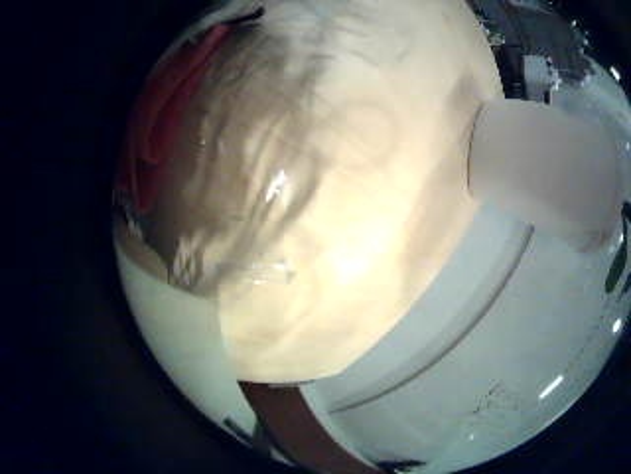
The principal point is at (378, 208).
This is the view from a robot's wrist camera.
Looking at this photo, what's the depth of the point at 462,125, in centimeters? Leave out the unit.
13.9

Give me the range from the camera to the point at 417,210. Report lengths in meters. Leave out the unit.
0.145

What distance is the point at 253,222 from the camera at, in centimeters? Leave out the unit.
6.7

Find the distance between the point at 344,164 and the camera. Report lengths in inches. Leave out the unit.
3.4

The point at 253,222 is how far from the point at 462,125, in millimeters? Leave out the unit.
207

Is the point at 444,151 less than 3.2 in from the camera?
No

